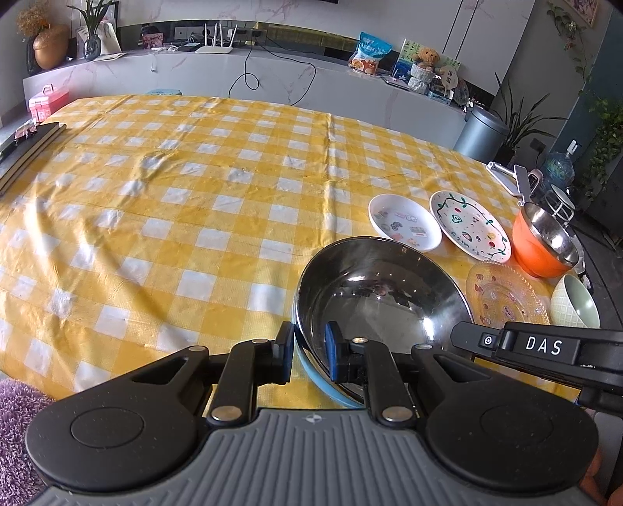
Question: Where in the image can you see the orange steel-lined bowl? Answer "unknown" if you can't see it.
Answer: <543, 241>

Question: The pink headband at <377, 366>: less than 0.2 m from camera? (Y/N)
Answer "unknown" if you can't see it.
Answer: unknown

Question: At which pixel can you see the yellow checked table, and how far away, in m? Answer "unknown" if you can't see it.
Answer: <194, 187>, 0.314 m

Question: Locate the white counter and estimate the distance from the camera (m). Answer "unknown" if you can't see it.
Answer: <272, 74>, 1.288 m

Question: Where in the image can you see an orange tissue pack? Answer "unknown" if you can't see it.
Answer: unknown

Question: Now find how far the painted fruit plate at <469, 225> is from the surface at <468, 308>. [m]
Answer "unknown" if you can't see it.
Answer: 0.245 m.

